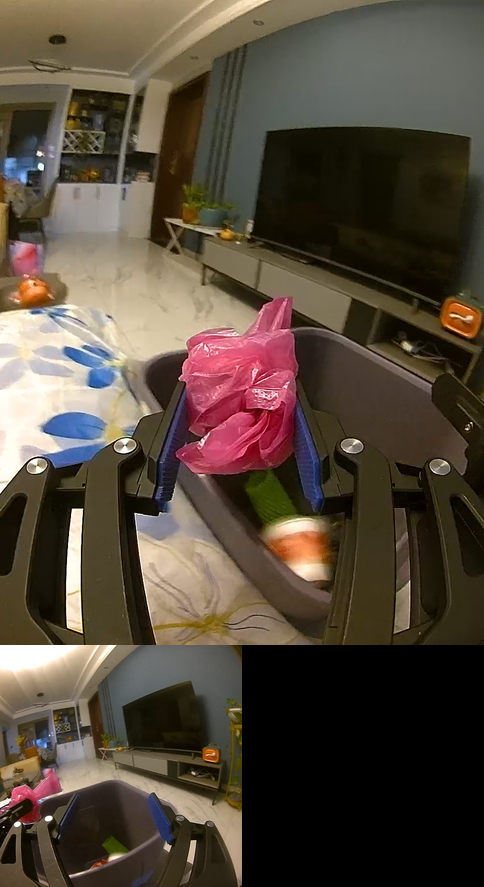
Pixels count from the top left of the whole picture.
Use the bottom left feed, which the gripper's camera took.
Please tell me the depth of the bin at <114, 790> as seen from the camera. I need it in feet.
Somewhere near 1.0 ft.
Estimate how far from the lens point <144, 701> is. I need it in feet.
5.0 ft or so.
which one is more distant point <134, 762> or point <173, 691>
The more distant is point <134, 762>.
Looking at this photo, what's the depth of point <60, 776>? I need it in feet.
It's 8.4 ft away.
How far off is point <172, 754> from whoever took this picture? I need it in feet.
4.5 ft from the camera.
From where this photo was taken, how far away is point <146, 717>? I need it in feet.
5.3 ft.
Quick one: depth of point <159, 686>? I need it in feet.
It's roughly 4.4 ft from the lens.
